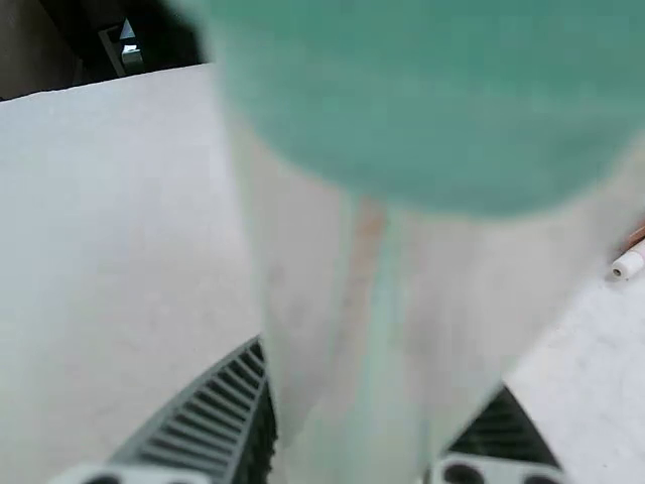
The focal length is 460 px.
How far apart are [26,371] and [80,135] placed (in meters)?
0.137

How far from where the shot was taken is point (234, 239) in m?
0.234

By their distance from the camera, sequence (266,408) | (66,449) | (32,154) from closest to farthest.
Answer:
(266,408), (66,449), (32,154)

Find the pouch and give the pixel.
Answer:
(403, 121)

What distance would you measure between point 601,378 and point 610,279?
4.3 centimetres

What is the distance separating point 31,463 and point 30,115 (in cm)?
20.0

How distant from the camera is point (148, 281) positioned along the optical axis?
8.74 inches

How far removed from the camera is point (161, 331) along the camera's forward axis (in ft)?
0.690

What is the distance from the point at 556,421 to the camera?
0.187 meters

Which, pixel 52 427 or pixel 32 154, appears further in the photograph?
pixel 32 154

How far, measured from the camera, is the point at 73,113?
0.917 ft

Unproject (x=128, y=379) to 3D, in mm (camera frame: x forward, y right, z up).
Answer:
(200, -80, -62)

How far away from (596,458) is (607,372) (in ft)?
0.120

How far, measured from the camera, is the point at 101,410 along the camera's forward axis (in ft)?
0.634

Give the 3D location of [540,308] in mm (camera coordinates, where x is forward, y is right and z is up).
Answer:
(174, 86, -27)

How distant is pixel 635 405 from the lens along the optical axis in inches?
7.43

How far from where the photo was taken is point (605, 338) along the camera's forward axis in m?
0.204
